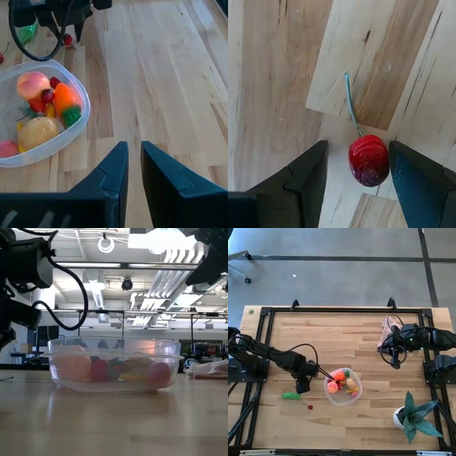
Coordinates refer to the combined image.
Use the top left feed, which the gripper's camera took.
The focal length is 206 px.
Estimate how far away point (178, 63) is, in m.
0.43
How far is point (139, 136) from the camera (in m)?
0.33
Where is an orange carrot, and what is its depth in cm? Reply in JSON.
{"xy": [67, 97], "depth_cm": 33.1}
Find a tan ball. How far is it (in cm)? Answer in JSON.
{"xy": [38, 129], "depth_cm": 28.7}
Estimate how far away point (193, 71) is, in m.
0.42
